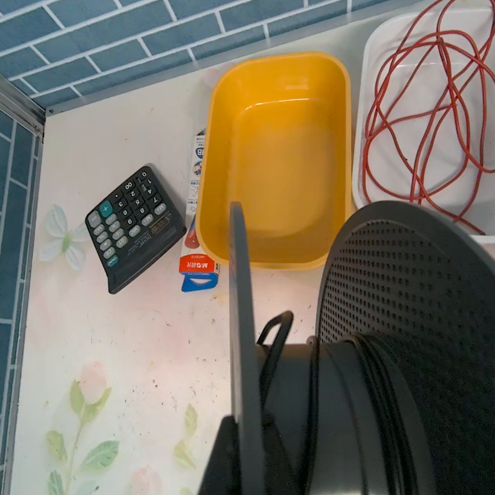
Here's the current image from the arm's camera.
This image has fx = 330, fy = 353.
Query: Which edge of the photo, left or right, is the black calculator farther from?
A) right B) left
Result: A
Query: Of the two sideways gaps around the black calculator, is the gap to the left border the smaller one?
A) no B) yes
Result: B
